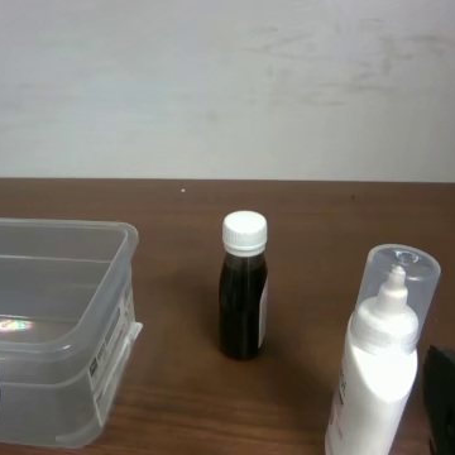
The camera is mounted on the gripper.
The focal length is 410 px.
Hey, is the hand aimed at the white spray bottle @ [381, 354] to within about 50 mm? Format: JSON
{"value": false}
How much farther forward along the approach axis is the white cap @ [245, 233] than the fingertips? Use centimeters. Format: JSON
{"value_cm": 17.2}
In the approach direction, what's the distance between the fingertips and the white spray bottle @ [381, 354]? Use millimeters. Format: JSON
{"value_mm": 71}
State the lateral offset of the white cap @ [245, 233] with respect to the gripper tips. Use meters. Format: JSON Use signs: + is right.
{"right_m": 0.033}
